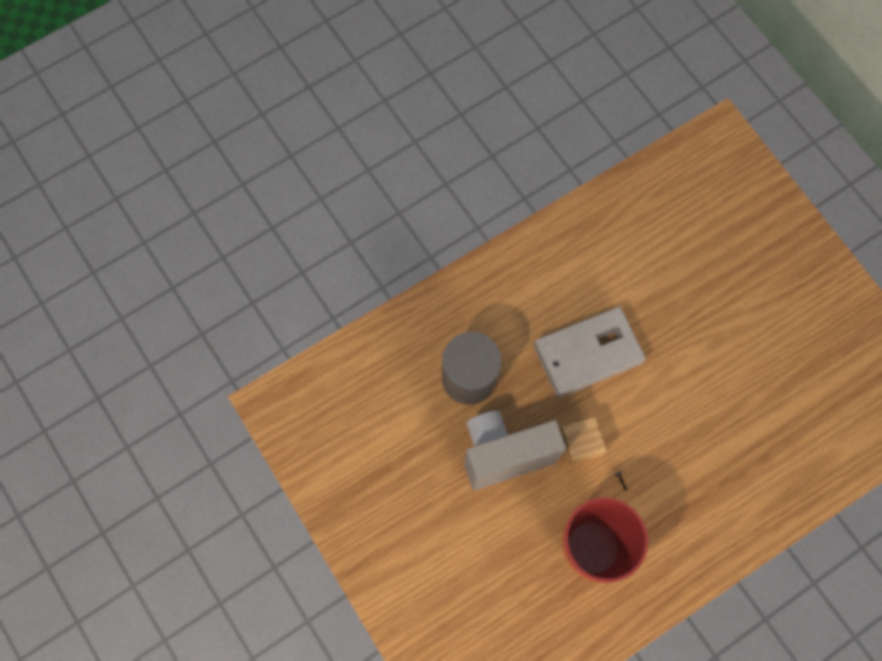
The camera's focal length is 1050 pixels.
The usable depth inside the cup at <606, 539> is 3 in.
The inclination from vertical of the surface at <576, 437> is 90°.
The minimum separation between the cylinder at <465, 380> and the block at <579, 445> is 3 in.
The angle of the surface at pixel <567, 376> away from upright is 90°.
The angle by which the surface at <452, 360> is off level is 0°.
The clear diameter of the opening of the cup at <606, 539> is 3 in.
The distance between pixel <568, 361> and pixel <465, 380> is 5 in.
